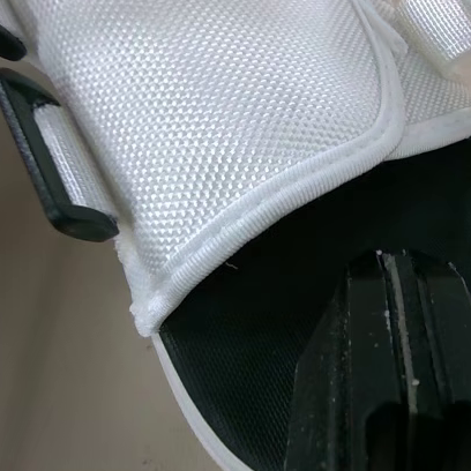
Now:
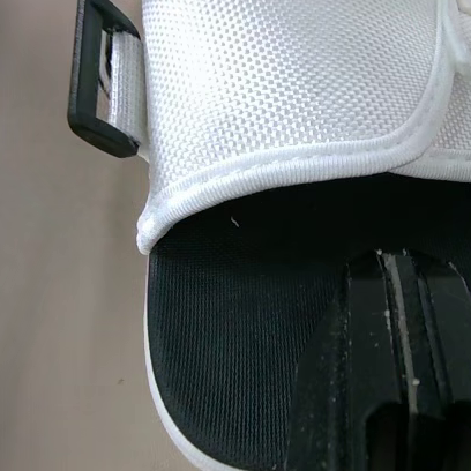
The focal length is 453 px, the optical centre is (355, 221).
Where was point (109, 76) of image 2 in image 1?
moved
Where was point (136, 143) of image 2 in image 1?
moved
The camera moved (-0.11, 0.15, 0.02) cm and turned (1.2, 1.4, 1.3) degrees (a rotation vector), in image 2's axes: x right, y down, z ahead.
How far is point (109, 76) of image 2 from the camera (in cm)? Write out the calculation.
In image 1: it moved, so can't triangulate
Depth by eye: about 8.9 cm
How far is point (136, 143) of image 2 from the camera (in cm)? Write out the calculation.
In image 1: it moved, so can't triangulate
Depth by eye: about 8.4 cm
